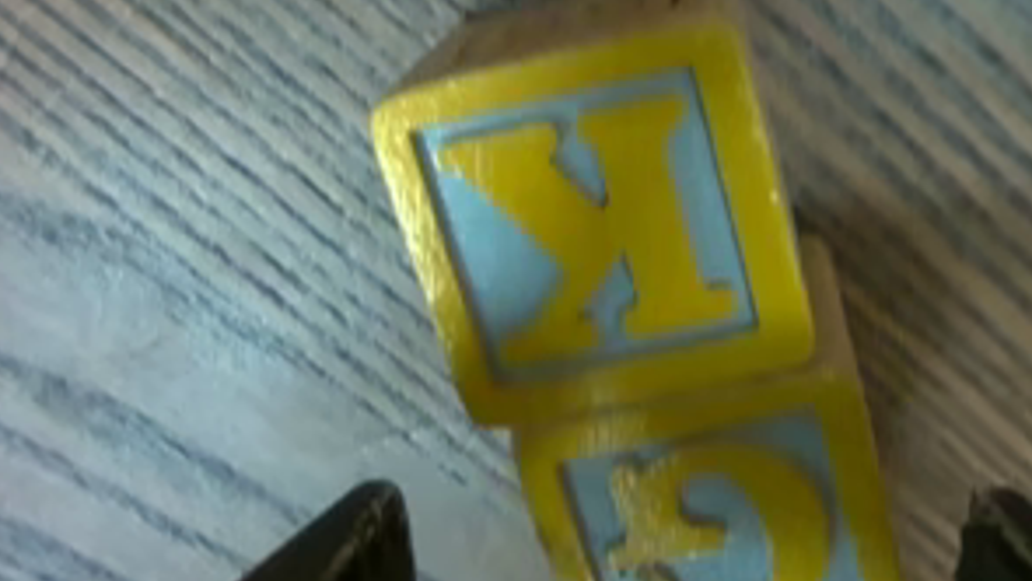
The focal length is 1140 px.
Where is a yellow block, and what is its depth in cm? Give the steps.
Location: (568, 134)
Opposite edges: (411, 247), (772, 158)
Apparent span = sqrt((772 - 411)^2 + (247 - 158)^2) = 372 px
True span: about 2.9 cm
Depth = focal length * true span / apparent span = 1140 * 2.9 / 372 = 8.9 cm
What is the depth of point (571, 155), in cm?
8.6
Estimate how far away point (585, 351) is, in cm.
9.1
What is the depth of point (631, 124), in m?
0.09
